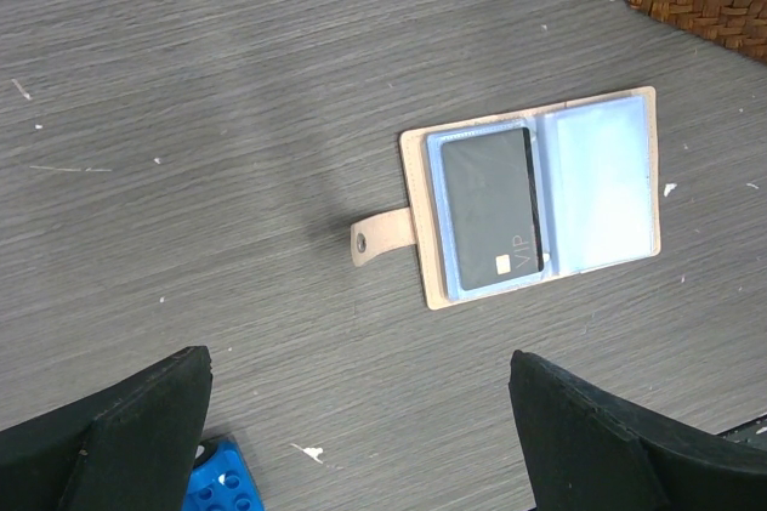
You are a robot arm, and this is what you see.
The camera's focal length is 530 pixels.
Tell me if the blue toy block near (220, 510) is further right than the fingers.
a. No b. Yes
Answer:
a. No
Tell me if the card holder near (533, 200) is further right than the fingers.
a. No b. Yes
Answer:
b. Yes
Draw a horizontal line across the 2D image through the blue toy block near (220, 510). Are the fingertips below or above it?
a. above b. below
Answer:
a. above
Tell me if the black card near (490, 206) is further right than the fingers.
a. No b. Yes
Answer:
b. Yes
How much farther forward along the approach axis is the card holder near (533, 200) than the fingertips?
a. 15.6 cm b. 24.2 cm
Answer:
a. 15.6 cm
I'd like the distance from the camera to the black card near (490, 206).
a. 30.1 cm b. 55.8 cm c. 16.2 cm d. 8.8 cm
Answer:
a. 30.1 cm
